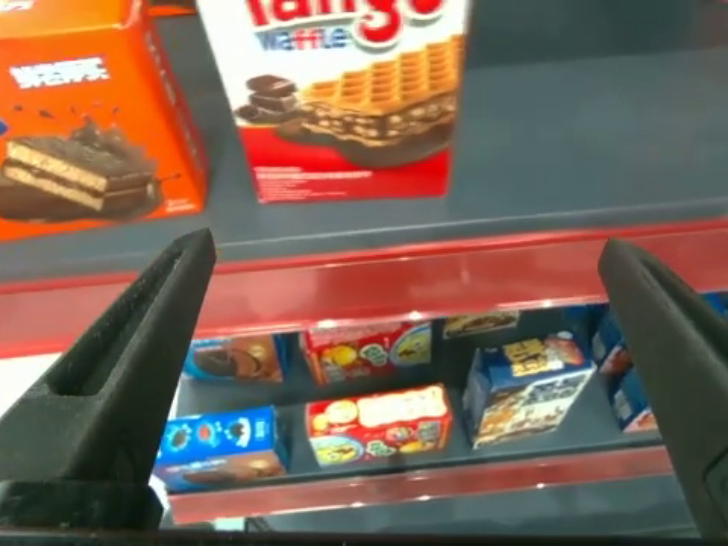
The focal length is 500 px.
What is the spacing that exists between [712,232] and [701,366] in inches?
7.56

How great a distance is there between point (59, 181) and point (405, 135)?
0.159 meters

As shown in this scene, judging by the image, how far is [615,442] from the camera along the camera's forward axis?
1.830ft

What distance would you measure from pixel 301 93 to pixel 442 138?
0.214 feet

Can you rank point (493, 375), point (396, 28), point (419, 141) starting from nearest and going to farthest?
point (396, 28), point (419, 141), point (493, 375)

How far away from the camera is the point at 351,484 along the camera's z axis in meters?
0.552

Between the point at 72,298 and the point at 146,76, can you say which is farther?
the point at 72,298

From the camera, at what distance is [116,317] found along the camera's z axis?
0.091 m

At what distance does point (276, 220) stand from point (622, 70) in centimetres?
23.6

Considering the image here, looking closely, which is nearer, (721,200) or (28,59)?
(28,59)

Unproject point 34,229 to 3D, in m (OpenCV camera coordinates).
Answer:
(-0.163, -0.021, 0.246)

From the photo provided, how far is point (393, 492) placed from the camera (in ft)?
1.838

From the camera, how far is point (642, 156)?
259mm

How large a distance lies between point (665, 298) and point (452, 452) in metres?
0.502

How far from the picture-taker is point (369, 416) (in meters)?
0.509

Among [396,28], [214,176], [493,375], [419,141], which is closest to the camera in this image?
[396,28]

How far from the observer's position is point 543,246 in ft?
0.783

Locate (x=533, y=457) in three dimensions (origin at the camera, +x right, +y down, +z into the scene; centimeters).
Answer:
(19.3, 21.0, 56.2)

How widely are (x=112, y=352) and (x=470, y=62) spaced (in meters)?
0.295

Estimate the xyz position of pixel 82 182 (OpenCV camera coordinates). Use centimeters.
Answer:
(-12.9, -4.2, 22.9)

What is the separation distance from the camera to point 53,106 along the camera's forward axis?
200 millimetres

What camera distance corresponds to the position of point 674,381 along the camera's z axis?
0.094 metres

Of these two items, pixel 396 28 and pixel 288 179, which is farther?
pixel 288 179
